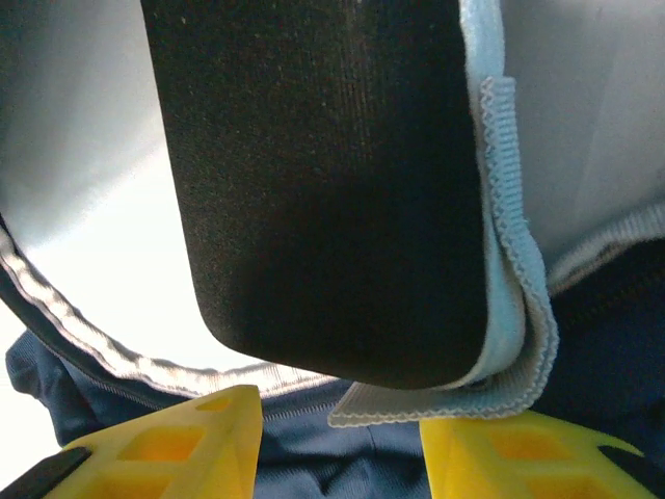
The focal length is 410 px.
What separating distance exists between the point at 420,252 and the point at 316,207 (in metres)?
0.019

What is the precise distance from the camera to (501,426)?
7.1cm

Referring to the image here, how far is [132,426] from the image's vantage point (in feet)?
0.230

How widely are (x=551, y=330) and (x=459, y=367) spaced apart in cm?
1.6

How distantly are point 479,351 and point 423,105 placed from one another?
0.130ft

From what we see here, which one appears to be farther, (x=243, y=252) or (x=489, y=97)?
(x=243, y=252)

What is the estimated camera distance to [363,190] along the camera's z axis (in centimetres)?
6.4

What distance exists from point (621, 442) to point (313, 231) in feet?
0.198

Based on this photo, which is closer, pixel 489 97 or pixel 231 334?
pixel 489 97

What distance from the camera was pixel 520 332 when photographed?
0.222 feet

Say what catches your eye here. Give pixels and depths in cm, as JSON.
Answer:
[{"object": "black padded panel", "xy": [323, 187], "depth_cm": 6.7}]

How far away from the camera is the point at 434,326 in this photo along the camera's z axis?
0.066m

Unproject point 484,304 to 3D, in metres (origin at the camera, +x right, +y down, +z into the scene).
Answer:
(0.024, 0.008, 0.065)

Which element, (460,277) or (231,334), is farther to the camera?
(231,334)

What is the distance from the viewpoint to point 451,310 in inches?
2.57

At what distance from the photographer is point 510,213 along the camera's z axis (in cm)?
6.2

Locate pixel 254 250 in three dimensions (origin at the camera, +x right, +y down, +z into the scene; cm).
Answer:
(-1.5, -0.1, 7.8)

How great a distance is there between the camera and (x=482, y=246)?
2.49 inches
